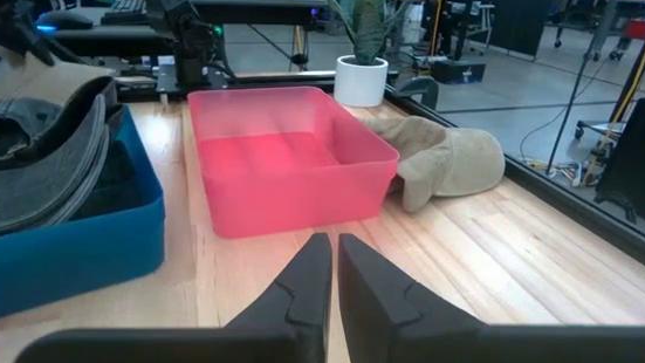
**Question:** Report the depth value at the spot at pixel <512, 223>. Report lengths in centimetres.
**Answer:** roughly 42.0 centimetres

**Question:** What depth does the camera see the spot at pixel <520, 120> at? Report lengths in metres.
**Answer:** roughly 3.079 metres

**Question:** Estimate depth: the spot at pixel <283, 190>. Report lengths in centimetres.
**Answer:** roughly 33.8 centimetres

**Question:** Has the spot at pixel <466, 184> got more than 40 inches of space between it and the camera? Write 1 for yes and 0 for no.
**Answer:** 0

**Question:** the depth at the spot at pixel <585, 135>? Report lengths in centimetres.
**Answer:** roughly 297.9 centimetres

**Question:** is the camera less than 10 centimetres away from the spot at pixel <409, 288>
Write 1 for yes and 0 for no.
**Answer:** 1

